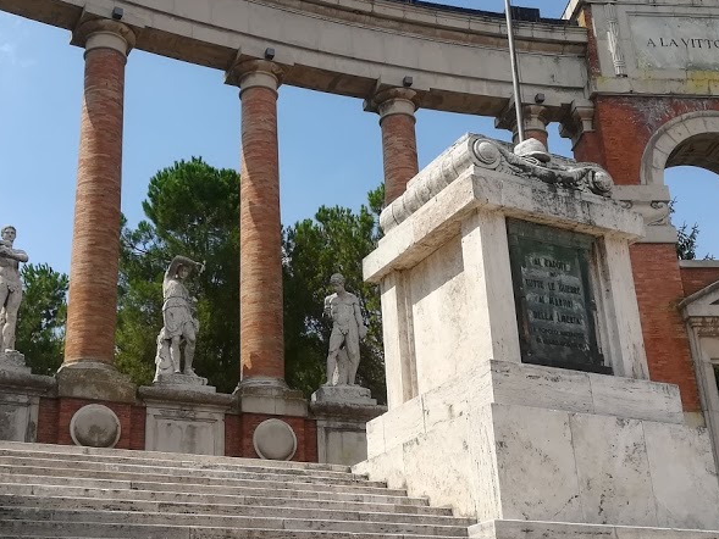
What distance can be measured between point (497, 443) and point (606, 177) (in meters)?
3.42

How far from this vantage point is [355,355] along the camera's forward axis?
1835 cm

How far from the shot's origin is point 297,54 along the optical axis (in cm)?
2118

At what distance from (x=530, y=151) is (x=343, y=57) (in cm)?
1263

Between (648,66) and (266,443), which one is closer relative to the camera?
(266,443)

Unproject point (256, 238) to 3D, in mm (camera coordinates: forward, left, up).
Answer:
(19279, 2022, 611)

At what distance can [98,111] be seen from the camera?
1827cm

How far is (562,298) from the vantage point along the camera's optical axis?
9.12 metres

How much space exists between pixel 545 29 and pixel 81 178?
38.9ft

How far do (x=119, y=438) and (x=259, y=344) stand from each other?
136 inches

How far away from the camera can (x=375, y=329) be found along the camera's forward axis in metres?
29.0

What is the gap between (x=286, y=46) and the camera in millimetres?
21156

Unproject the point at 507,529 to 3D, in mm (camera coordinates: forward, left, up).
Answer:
(7247, -1100, -1943)

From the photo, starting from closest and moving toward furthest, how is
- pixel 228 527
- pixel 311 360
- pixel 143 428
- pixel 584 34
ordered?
1. pixel 228 527
2. pixel 143 428
3. pixel 584 34
4. pixel 311 360

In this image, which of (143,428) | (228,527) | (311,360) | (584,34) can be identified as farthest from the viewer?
(311,360)

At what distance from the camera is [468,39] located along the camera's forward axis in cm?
2333

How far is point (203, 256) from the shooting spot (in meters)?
30.7

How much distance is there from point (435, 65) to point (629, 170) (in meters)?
5.07

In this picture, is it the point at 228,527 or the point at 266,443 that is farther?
the point at 266,443

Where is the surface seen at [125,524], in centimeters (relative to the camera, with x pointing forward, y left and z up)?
(619, 149, -163)

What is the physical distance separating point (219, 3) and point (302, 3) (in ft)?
6.28

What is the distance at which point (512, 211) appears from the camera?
9.01m

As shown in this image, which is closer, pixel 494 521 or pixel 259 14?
pixel 494 521
